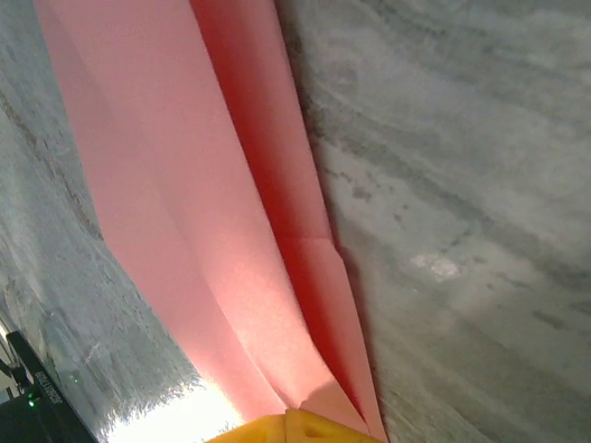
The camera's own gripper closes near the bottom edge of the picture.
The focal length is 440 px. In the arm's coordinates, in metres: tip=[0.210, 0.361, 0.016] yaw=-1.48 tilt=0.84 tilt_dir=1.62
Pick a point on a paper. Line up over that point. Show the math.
Paper: pixel (215, 224)
Going straight down, the gripper lands at: (295, 428)
Offset right in the picture ≈ -0.016 m
Offset up in the picture ≈ 0.045 m
Picture right, in the arm's axes = (cos(yaw), sin(yaw)) = (cos(-1.48), sin(-1.48)) = (0.091, -0.996)
Picture up, in the arm's axes = (-sin(yaw), cos(yaw)) = (0.996, 0.091)
Move = offset right × picture right + offset up × picture up = -0.016 × (0.091, -0.996) + 0.045 × (0.996, 0.091) = (0.043, 0.020) m
New position = tip + move = (0.210, 0.361) + (0.043, 0.020) = (0.253, 0.381) m
Length of the move = √(0.043² + 0.020²) = 0.047 m
Lined up before the move (within 0.02 m)? 0.047 ≥ 0.02, so no
